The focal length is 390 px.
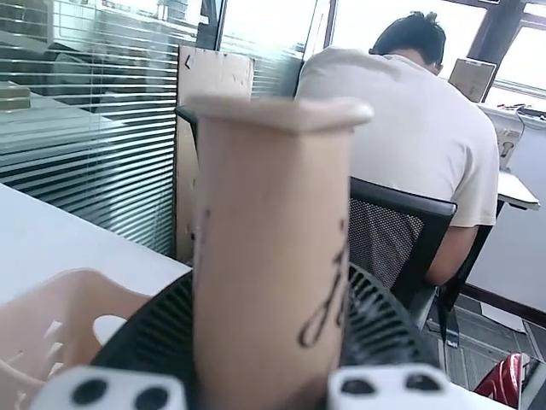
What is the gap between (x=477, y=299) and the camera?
6.636 feet

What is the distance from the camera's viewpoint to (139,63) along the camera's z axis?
1.040m

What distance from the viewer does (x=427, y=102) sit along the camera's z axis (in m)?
0.724

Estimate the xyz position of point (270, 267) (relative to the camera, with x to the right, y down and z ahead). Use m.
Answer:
(0.001, 0.014, 0.078)

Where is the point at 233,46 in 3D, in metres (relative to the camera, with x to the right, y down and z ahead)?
(-0.129, -0.565, 1.429)

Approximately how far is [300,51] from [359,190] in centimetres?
164.7

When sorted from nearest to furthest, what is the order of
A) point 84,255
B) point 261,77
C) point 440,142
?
1. point 84,255
2. point 440,142
3. point 261,77

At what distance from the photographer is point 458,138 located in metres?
0.723

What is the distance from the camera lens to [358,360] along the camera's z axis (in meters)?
0.084

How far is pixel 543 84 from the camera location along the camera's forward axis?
71.15 inches

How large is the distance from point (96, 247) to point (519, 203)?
1163 mm

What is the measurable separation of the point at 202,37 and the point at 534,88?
5.157 ft

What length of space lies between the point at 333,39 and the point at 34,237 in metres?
2.138

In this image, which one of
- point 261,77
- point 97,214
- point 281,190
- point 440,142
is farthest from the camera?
point 261,77

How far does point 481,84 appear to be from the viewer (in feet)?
5.809

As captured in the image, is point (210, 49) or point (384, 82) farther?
point (210, 49)

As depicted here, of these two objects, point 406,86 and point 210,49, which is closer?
point 406,86

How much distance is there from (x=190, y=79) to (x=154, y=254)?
738 millimetres

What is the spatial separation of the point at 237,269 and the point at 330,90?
0.748 meters

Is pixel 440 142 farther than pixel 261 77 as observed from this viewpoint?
No

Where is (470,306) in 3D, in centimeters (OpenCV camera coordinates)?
(99.8, 52.3, 192.0)

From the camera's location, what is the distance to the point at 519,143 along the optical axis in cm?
174.8

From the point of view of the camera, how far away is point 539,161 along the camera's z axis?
1733mm
